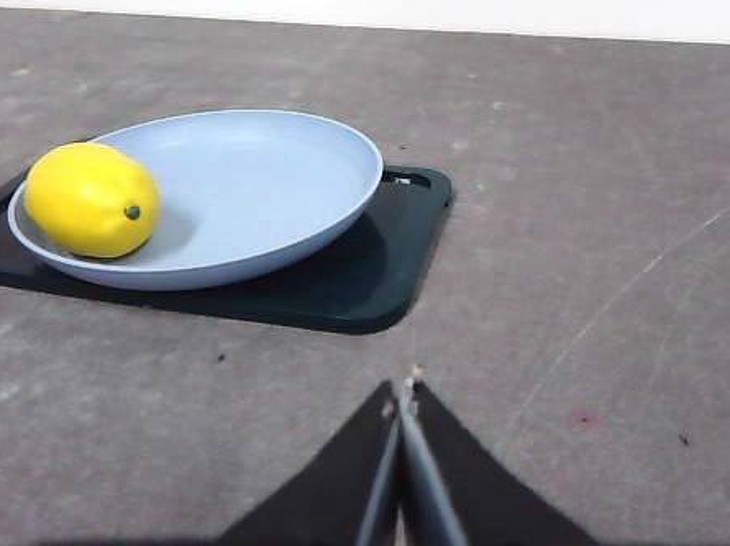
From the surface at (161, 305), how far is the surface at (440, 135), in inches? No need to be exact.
roughly 10 in
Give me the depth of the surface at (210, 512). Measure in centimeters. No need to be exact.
Close to 27 cm.
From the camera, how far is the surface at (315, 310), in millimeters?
It's roughly 352 mm from the lens.
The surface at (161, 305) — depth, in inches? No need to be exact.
Depth: 15 in.
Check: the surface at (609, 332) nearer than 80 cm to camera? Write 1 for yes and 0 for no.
1
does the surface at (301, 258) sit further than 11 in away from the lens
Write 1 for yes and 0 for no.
1
